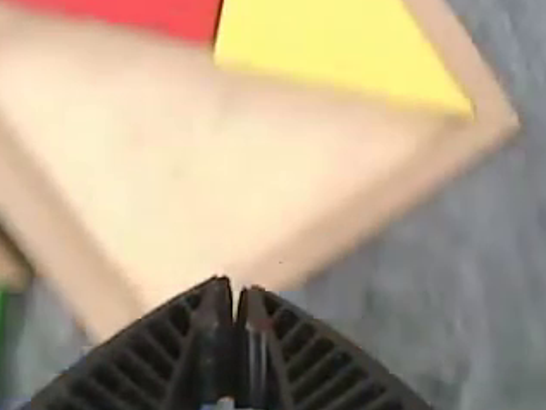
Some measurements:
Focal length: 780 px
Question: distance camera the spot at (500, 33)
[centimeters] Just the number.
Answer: 21.9

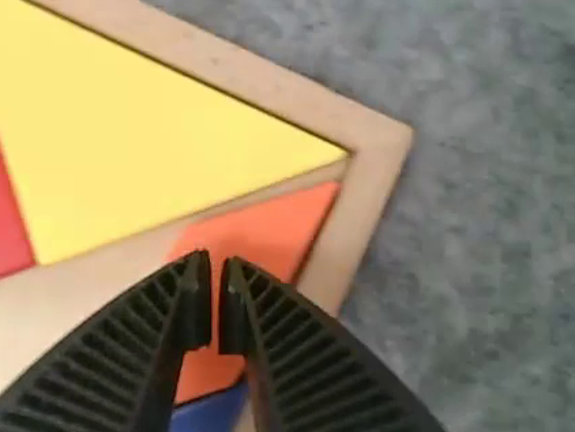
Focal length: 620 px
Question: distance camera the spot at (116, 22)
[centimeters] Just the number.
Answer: 13.6

